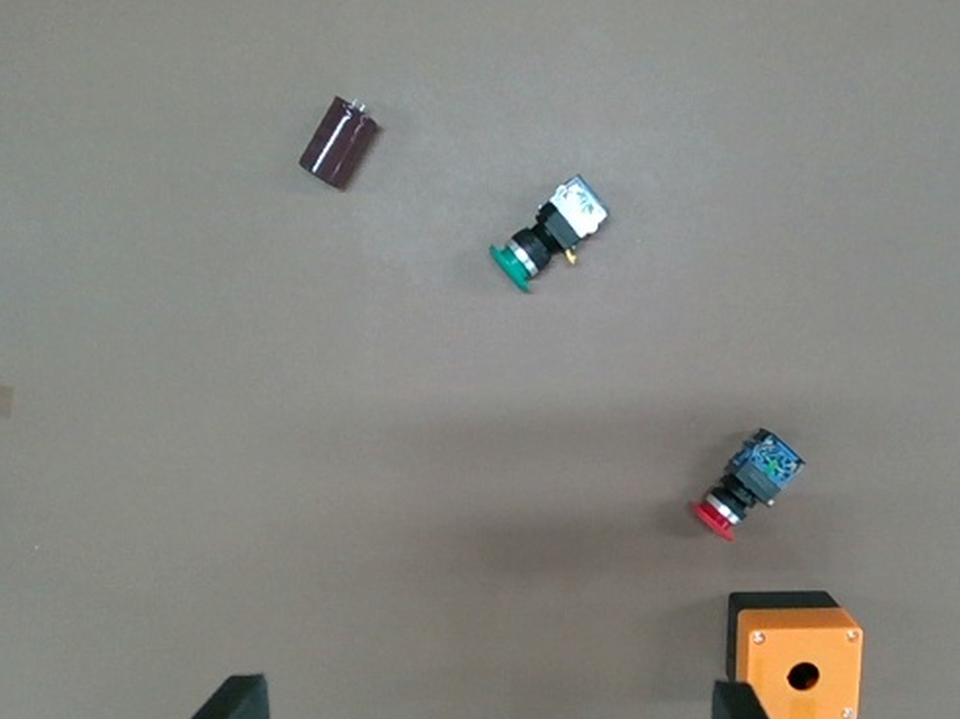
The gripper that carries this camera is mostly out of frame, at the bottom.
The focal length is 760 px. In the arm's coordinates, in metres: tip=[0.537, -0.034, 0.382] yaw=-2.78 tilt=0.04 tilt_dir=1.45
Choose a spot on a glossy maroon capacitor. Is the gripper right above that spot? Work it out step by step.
Glossy maroon capacitor: at (343, 135)
Where the gripper would land: (536, 422)
Gap right in the picture ≈ -0.122 m
Gap up in the picture ≈ 0.194 m
Picture right, in the arm's axes = (cos(yaw), sin(yaw)) = (cos(-2.78), sin(-2.78)) = (-0.935, -0.354)
Picture up, in the arm's axes = (-sin(yaw), cos(yaw)) = (0.354, -0.935)
Move = gap right × picture right + gap up × picture up = -0.122 × (-0.935, -0.354) + 0.194 × (0.354, -0.935) = (0.183, -0.138) m
Target = tip + move = (0.537, -0.034) + (0.183, -0.138) = (0.720, -0.172) m
Distance to move = √(0.183² + (-0.138)²) = 0.229 m
Lined up (within 0.02 m)? 0.229 ≥ 0.02, so no
